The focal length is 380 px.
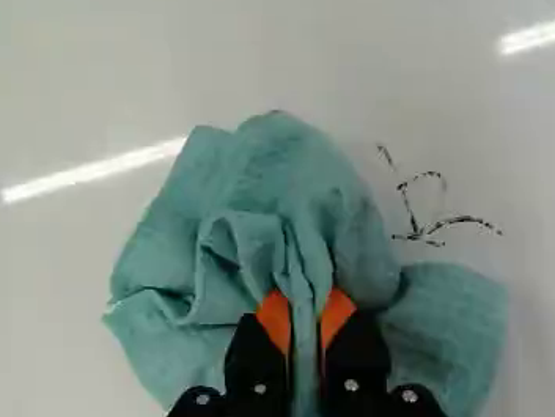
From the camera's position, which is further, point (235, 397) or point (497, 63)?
point (497, 63)

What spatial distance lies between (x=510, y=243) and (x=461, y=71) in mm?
96

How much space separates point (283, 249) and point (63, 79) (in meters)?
0.22

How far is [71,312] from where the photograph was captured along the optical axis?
0.845 ft

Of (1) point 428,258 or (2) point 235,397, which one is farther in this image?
(1) point 428,258

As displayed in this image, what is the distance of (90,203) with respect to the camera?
0.26 m

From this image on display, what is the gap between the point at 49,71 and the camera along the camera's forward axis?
0.28 meters

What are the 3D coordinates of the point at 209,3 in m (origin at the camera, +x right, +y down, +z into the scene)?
(-0.043, -0.130, 0.253)

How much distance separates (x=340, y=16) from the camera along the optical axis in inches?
8.95

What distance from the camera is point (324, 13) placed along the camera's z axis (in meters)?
0.23

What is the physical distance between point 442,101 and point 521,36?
0.168ft

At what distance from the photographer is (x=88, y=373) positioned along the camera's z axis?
0.25 meters

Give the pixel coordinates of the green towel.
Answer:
(255, 191)

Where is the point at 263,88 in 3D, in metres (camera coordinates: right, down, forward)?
(-0.008, -0.072, 0.236)

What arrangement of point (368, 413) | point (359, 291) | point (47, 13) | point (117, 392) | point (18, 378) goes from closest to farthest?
point (368, 413), point (359, 291), point (117, 392), point (18, 378), point (47, 13)

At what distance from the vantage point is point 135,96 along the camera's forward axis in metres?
0.26

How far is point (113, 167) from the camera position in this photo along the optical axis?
0.854 feet

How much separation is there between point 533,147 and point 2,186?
34.6 cm
